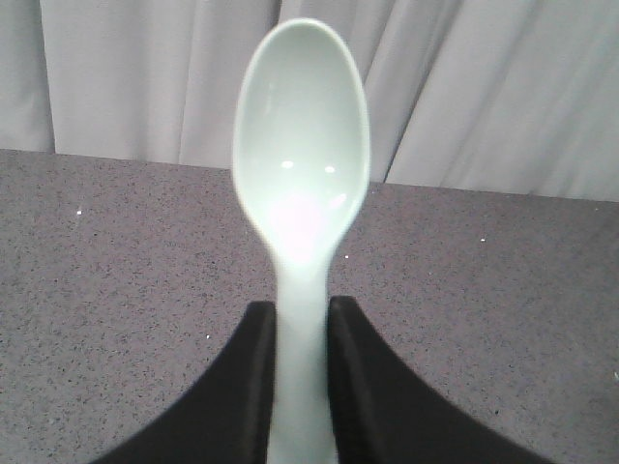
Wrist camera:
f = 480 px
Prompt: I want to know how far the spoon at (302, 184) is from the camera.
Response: 131 mm.

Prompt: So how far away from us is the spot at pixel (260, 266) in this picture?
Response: 580 mm from the camera.

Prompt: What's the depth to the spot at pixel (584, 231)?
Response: Looks like 792 mm.

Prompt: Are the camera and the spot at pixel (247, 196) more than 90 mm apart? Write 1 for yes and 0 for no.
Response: 1

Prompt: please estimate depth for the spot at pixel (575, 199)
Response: I'd estimate 867 mm.

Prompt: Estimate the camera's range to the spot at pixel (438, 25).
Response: It's about 641 mm away.

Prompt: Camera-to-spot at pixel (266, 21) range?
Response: Estimated at 595 mm.

